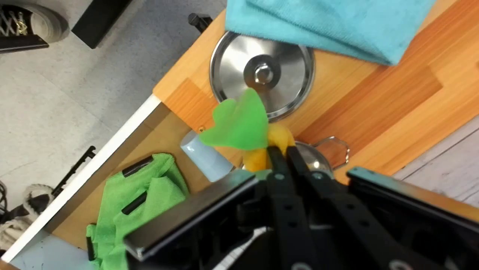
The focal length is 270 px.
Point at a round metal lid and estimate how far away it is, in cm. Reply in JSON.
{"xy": [265, 65], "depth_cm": 25.7}
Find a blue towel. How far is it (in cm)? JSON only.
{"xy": [365, 29], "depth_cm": 22.4}
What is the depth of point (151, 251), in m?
0.081
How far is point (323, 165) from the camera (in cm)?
26.4
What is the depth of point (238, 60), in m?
0.255
